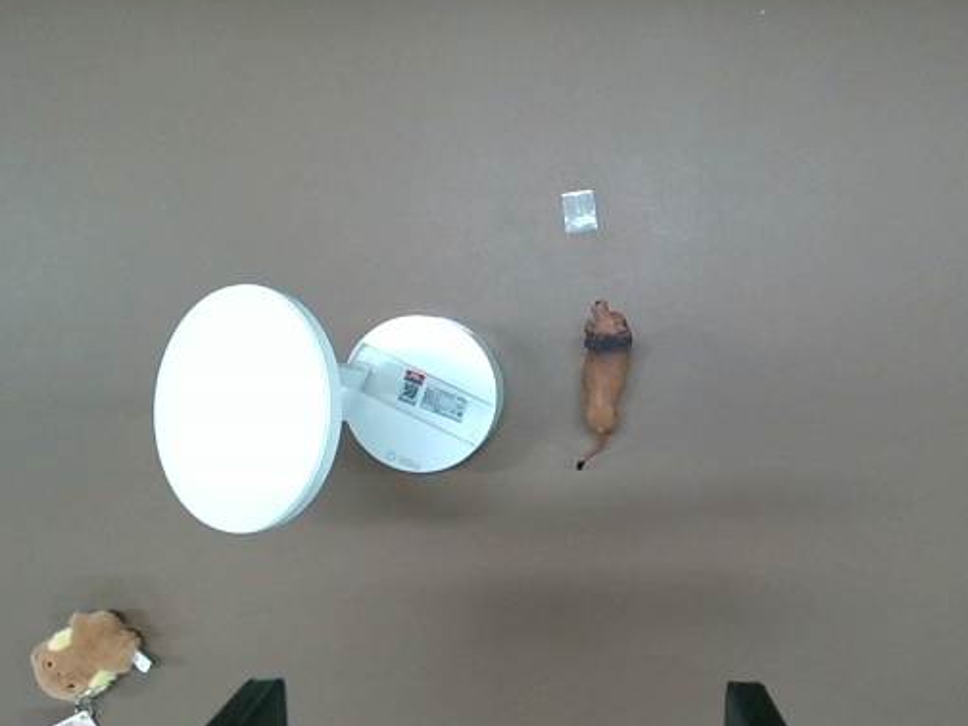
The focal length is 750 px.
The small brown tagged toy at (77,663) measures 6cm across.
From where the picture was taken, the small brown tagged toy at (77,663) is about 59cm away.
